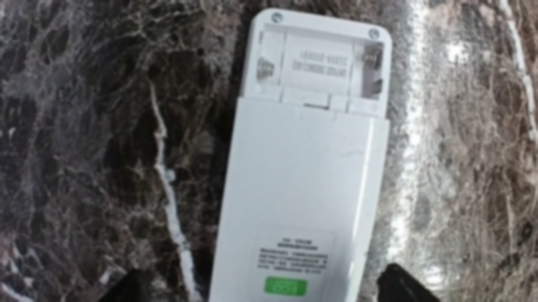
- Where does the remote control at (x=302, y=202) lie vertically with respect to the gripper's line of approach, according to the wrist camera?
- 10 millimetres up
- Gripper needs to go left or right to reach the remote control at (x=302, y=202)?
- Right
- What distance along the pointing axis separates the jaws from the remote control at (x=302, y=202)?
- 28 millimetres
